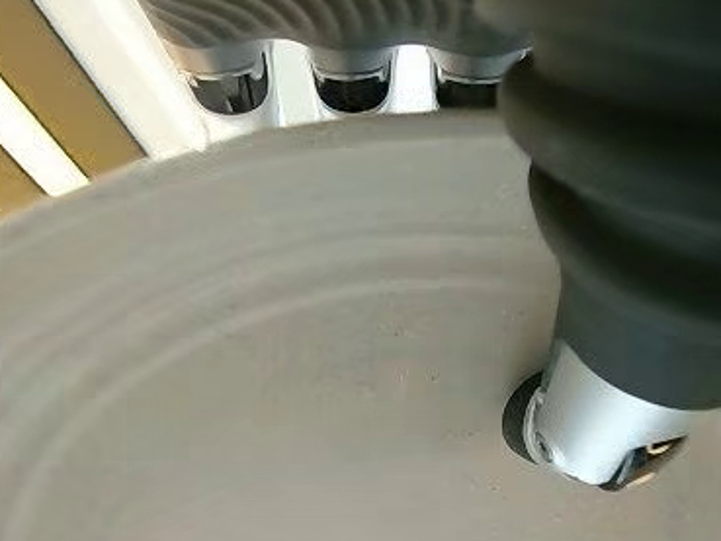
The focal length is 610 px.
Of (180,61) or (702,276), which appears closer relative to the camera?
(702,276)

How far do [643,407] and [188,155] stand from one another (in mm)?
73

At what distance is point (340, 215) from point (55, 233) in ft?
0.134

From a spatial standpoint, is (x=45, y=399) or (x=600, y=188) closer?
(x=600, y=188)

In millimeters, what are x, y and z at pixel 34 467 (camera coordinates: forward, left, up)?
(113, 60, -37)

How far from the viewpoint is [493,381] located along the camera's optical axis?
0.122 meters

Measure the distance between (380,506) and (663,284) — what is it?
9.2 cm

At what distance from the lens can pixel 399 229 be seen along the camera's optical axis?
10.2 centimetres

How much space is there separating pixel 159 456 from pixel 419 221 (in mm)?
71

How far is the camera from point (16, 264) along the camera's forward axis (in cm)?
9.1

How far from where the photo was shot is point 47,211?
0.089m

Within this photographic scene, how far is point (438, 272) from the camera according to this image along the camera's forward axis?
108 mm

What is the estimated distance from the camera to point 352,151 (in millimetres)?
92

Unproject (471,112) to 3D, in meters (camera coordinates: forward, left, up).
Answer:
(0.093, -0.016, 0.023)

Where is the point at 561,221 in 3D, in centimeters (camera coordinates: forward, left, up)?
(7.4, -2.4, 0.6)

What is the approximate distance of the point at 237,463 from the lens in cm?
12.8

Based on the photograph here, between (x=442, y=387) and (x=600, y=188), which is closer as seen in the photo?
(x=600, y=188)

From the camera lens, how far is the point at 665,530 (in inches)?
5.58

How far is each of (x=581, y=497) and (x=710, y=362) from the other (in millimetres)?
80

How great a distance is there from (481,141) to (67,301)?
67 mm

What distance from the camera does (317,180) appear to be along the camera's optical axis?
94 millimetres
